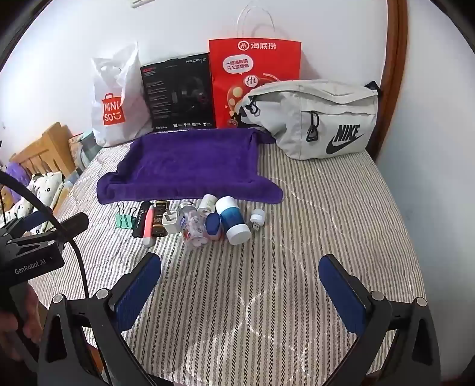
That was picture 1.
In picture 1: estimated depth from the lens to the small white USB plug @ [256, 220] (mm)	294
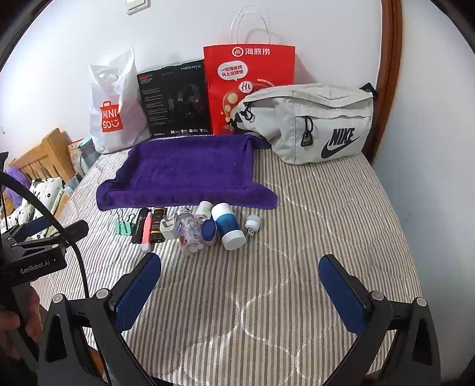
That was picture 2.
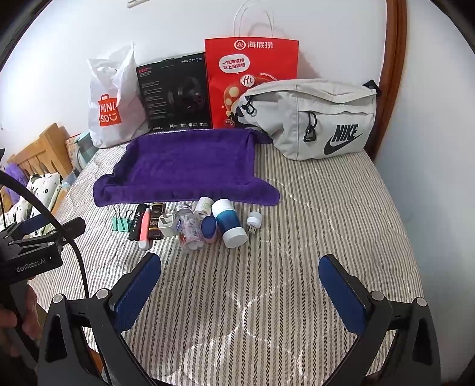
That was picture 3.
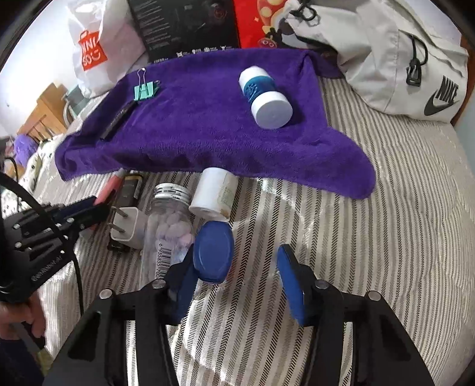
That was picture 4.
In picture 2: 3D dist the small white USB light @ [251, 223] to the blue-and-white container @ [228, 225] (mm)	42
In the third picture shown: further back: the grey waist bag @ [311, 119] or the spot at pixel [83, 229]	grey waist bag @ [311, 119]
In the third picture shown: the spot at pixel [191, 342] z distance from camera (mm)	181
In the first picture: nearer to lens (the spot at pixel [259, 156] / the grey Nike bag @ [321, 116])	grey Nike bag @ [321, 116]
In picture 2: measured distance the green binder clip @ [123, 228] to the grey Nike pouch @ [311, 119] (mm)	442
